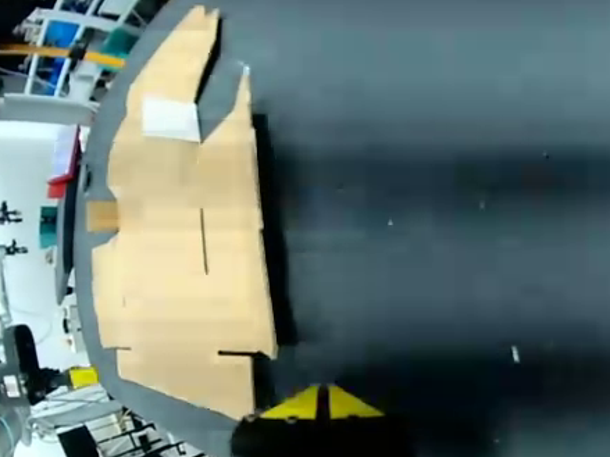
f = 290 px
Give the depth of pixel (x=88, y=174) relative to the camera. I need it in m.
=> Estimated at 0.516 m.
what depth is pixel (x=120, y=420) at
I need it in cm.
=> Approximately 170.3 cm.
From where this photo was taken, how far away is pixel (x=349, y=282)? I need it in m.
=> Maybe 0.115 m.
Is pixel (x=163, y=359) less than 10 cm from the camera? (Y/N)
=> N
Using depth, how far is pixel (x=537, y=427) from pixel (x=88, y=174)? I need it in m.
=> Around 0.758 m.
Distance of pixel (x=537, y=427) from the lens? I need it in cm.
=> Close to 6.0 cm.
